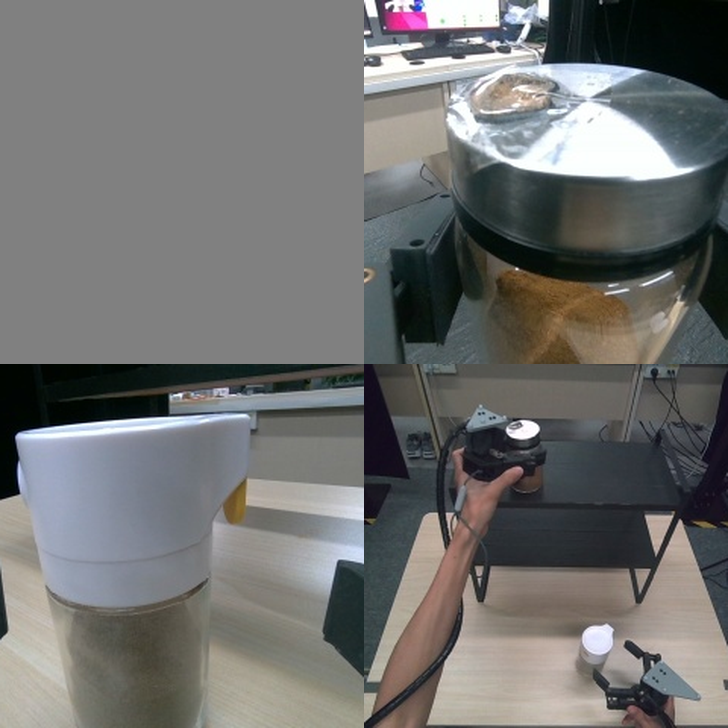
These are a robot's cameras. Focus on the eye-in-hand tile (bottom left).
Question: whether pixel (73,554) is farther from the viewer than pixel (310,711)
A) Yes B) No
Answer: B

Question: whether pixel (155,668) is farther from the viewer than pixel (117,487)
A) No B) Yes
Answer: B

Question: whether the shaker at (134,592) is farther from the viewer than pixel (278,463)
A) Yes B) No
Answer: B

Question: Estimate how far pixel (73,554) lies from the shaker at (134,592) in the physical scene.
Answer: 2.4 centimetres.

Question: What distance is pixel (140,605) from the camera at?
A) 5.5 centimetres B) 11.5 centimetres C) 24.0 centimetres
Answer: B

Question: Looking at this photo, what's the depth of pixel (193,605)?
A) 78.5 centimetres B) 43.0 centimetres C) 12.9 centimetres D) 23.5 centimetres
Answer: C

